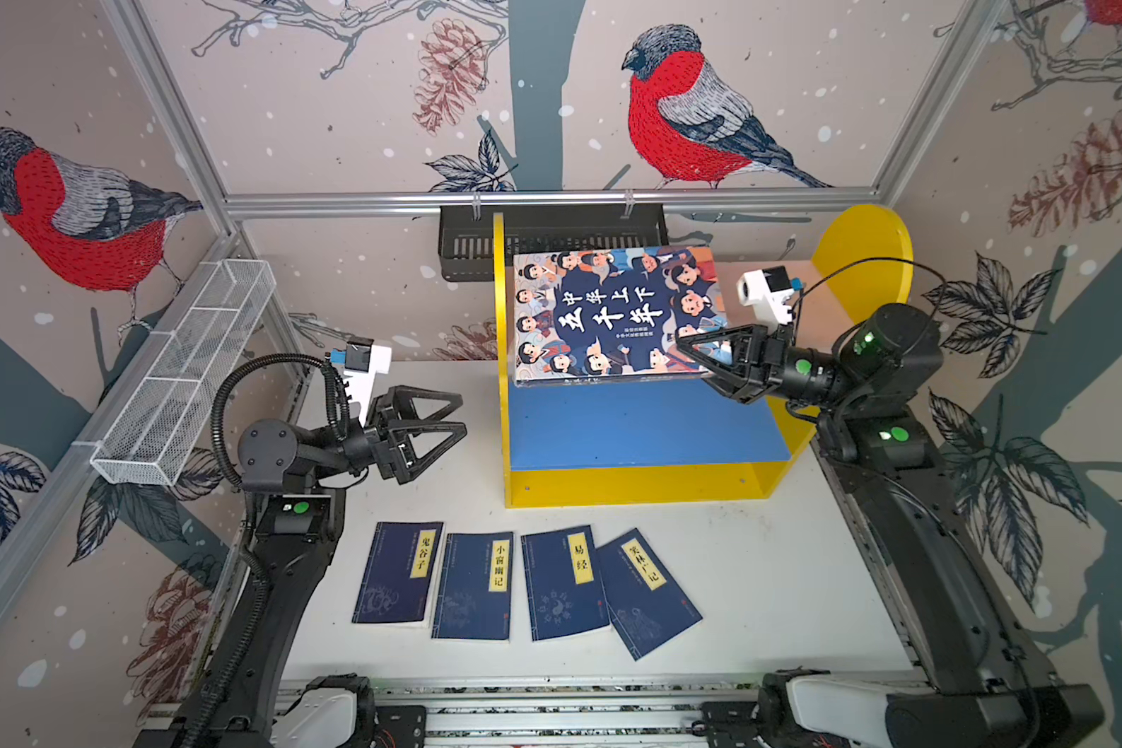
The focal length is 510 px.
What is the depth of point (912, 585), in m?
0.45
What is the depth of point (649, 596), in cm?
86.0
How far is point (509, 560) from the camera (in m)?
0.90
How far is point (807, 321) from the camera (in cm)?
59.4
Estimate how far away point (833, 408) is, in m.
0.54
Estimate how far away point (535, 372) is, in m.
0.57
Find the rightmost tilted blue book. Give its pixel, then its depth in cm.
(643, 599), 85.8 cm
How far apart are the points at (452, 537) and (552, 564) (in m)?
0.19
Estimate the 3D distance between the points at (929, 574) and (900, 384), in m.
0.17
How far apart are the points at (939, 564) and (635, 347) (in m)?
0.33
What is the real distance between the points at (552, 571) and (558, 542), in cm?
5.7
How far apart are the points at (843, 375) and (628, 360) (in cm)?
21.4
